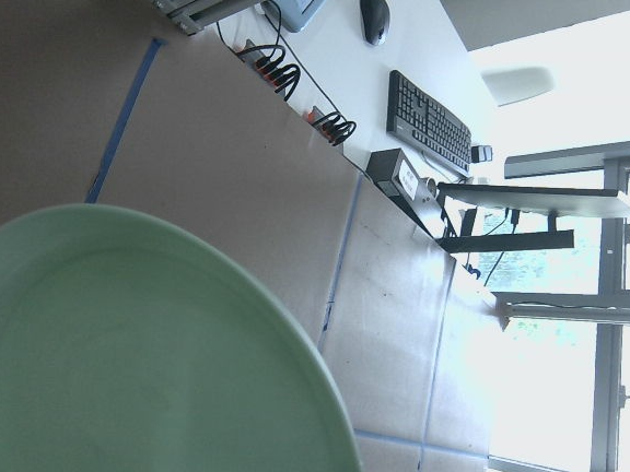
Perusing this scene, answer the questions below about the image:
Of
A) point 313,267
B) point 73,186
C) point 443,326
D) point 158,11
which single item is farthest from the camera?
point 443,326

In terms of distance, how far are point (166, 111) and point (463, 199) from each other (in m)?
0.697

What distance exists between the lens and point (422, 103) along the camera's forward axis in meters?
1.213

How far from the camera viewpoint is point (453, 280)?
113.4 cm

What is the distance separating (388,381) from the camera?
90.9 centimetres

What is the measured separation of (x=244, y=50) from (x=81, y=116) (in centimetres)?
33.1

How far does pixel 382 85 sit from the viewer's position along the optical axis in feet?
3.606

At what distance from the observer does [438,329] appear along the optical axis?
1.071m

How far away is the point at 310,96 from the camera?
0.888 metres

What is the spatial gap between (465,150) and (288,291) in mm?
893

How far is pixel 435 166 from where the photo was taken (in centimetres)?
129.8

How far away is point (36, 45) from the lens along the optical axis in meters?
0.450

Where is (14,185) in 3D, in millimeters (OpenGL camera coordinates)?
(-253, 43, -434)

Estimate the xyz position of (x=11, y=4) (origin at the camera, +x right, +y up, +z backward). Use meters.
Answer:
(-0.257, 0.196, -0.435)

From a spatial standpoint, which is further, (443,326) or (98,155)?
(443,326)

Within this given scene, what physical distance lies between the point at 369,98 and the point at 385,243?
329 millimetres

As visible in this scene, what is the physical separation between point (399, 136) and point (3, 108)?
0.842 meters

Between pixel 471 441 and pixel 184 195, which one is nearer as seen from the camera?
pixel 184 195

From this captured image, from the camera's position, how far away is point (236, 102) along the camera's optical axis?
0.635 metres

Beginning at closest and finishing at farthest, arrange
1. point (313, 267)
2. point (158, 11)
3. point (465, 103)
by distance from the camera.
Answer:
point (158, 11)
point (313, 267)
point (465, 103)

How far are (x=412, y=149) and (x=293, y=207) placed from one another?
0.570m

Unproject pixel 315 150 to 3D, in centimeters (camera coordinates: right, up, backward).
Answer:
(0.1, 12.8, -75.9)
